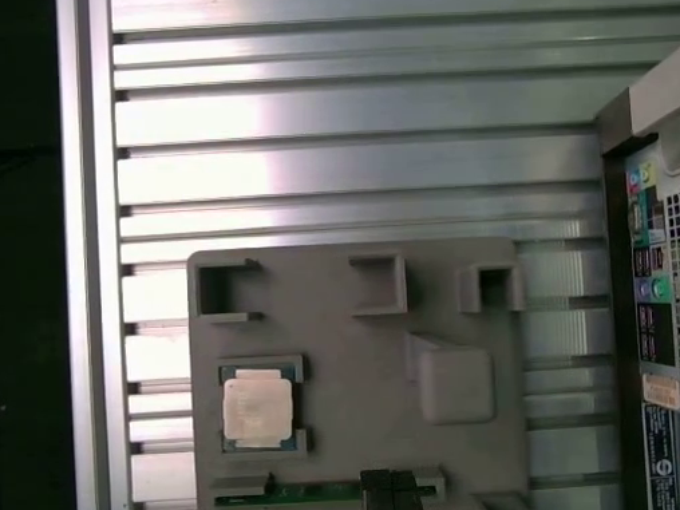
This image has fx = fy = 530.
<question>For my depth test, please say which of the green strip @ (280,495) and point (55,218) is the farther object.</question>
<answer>Point (55,218).</answer>
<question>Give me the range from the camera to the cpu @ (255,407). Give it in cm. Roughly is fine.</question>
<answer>33 cm.</answer>
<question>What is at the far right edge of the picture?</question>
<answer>It is part of a computer case, with its panel of coloured ports showing.</answer>
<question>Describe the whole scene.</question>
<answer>A grey plate with raised brackets and slots sits on a ribbed silver metal surface, holding a computer processor and a green circuit board strip. Part of a computer case with coloured ports is on the right, and the area beyond the metal edge on the left is dark.</answer>
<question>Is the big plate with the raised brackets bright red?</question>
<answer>No, it's grey.</answer>
